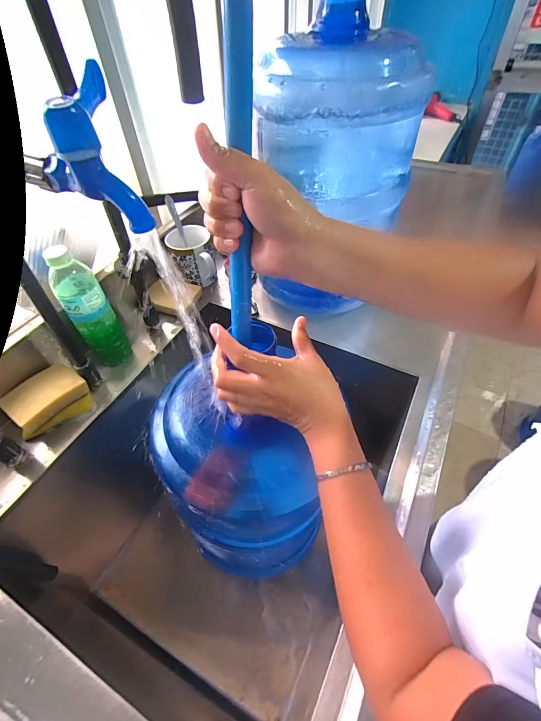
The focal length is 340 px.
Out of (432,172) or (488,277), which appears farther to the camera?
(432,172)

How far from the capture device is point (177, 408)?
40.9 cm

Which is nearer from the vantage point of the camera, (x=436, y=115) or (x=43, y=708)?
(x=43, y=708)

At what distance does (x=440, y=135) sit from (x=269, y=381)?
5.701 feet

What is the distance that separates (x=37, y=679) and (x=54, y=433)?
0.963 ft

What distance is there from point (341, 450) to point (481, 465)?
4.337ft

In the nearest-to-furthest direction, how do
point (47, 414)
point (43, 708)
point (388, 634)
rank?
point (388, 634), point (43, 708), point (47, 414)

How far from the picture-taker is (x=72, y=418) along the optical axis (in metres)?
0.537

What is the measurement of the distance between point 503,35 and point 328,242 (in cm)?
224.4

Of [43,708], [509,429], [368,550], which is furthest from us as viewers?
[509,429]

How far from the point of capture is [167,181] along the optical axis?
74.8 cm

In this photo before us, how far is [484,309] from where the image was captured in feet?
0.978

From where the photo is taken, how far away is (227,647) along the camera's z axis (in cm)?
61.4

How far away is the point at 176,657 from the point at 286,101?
0.881m

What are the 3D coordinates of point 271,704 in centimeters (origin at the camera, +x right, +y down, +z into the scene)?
(0.2, 57.9, 57.5)

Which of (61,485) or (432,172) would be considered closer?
(61,485)

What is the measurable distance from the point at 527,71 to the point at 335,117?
2.157 metres

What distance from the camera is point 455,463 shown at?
1344mm

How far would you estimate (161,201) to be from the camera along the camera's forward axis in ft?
2.383

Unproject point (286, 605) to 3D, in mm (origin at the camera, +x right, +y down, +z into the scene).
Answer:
(30, 473, 659)

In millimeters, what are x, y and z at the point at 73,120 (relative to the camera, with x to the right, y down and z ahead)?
(-124, -151, 216)

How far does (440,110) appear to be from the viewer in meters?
1.421

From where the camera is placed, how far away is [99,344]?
0.561 m
